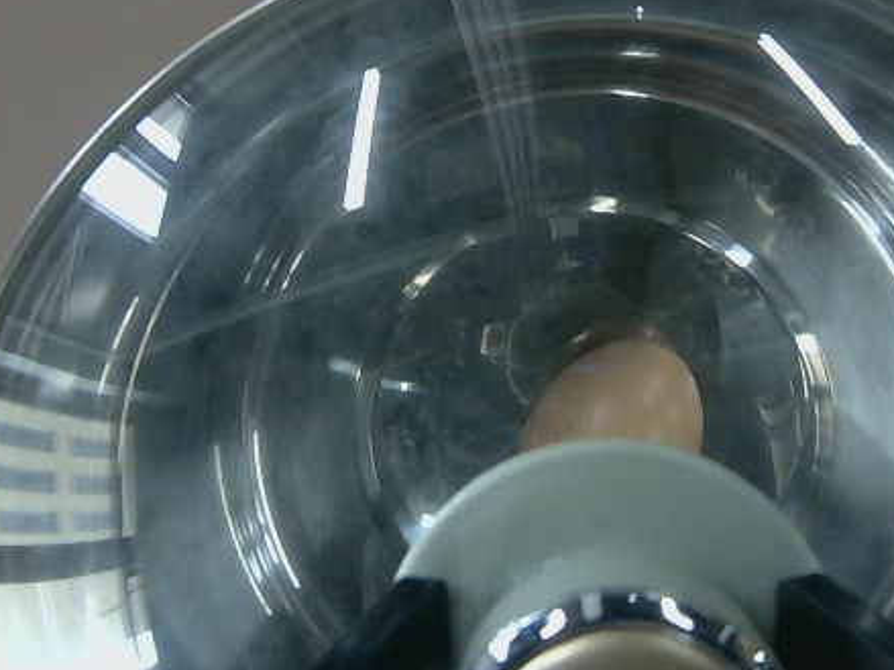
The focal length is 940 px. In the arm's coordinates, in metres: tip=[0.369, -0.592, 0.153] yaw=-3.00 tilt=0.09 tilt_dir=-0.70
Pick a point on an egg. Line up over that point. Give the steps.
Egg: pixel (632, 387)
Going straight down, the gripper lands at: (605, 598)
Offset right in the picture ≈ 0.008 m
Offset up in the picture ≈ 0.022 m
Picture right, in the arm's axes = (cos(yaw), sin(yaw)) = (cos(-3.00), sin(-3.00)) = (-0.990, -0.141)
Picture up, in the arm's axes = (-sin(yaw), cos(yaw)) = (0.141, -0.990)
Move = offset right * picture right + offset up * picture up = 0.008 * (-0.990, -0.141) + 0.022 * (0.141, -0.990) = (-0.005, -0.023) m
Target = tip + move = (0.369, -0.592) + (-0.005, -0.023) = (0.364, -0.615) m
Length of the move = sqrt((-0.005)^2 + (-0.023)^2) = 0.024 m
Already lined up (within 0.02 m)? 0.024 >= 0.02, so no
